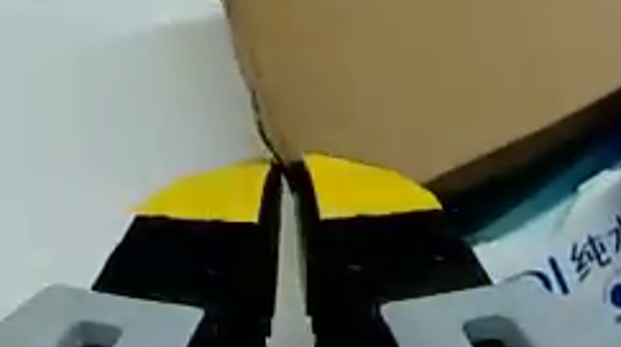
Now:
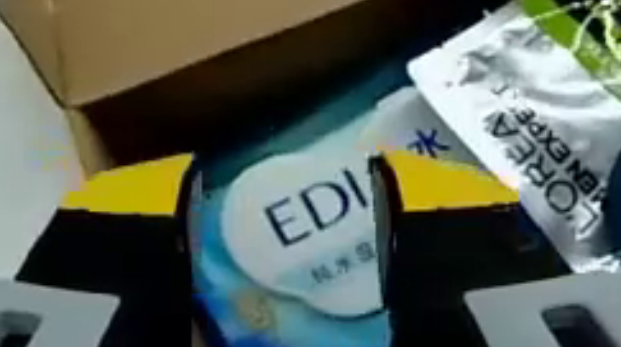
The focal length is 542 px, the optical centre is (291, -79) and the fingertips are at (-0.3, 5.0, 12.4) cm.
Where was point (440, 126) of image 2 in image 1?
out of view
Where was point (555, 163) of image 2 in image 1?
out of view
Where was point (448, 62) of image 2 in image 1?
out of view
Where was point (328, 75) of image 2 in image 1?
[536, 162]
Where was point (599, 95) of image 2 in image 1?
out of view
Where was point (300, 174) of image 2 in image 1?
[512, 262]
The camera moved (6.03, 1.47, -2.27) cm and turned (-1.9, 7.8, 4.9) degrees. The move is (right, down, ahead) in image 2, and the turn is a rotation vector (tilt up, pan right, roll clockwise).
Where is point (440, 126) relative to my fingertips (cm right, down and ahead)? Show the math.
In image 1: out of view, so can't triangulate
Depth ≈ 19.8 cm
Right of the camera ≈ 5.9 cm
Down from the camera ≈ 8.1 cm
From the fingertips = (right, down, depth) − fingertips = (5.9, 8.1, 19.8) − (-0.3, 5.0, 12.4) = (6.2, 3.1, 7.4) cm
Would closing now pinch that exact spot? no
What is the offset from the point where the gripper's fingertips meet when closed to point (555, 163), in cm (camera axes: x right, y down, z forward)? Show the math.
In image 1: out of view, so can't triangulate
Depth ≈ 16.0 cm
Right of the camera ≈ 9.3 cm
Down from the camera ≈ 8.5 cm
From the fingertips = (right, down, depth) − fingertips = (9.3, 8.5, 16.0) − (-0.3, 5.0, 12.4) = (9.6, 3.5, 3.6) cm
Would closing now pinch that exact spot? no
